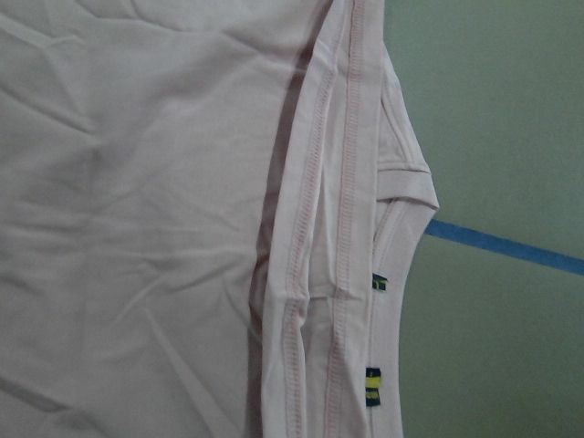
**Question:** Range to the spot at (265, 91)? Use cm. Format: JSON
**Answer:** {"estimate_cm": 23.1}

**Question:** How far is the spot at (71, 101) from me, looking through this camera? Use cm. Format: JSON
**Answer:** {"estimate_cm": 19.8}

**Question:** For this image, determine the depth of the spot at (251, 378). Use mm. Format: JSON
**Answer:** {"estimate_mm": 193}

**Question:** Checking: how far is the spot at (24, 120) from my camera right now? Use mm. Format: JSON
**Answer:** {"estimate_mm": 190}

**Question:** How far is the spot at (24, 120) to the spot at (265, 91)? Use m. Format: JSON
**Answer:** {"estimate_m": 0.117}

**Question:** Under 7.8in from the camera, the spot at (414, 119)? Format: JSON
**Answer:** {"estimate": false}

